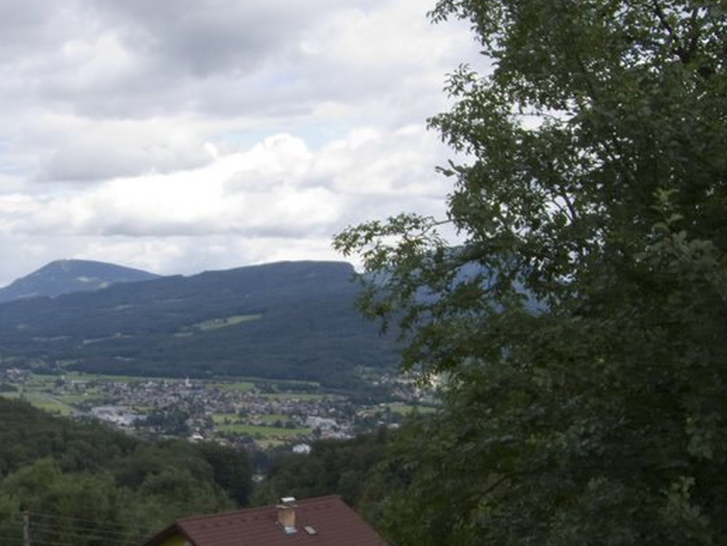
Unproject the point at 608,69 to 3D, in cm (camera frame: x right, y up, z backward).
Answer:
(184, 153, -787)

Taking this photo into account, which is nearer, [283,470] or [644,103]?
[644,103]

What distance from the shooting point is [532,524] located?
783 centimetres

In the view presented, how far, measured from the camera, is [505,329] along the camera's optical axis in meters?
8.82

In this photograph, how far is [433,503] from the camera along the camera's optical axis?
9088mm

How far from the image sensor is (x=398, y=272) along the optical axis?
963 cm

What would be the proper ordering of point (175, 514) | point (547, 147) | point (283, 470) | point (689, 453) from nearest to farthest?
1. point (689, 453)
2. point (547, 147)
3. point (175, 514)
4. point (283, 470)

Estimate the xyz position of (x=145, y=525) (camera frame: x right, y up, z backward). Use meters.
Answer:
(-12.02, -13.97, -51.59)

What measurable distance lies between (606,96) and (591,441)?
247cm

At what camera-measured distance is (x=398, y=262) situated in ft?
31.9

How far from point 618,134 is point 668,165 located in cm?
46

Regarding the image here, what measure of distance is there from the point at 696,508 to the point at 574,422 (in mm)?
1524

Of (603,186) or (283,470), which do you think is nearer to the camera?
(603,186)

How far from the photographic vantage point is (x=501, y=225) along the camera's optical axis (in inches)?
347

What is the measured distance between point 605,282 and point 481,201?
5.31 ft

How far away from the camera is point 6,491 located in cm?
5247

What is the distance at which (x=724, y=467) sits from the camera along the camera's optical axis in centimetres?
692

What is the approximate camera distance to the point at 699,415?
20.6ft

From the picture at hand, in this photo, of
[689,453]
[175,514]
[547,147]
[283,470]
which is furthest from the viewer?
[283,470]

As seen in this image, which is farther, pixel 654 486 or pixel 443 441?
pixel 443 441

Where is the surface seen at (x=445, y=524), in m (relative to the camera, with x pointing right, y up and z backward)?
(0.78, -2.43, -9.33)

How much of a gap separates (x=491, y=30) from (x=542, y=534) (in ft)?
15.4

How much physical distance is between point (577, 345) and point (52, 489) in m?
48.1
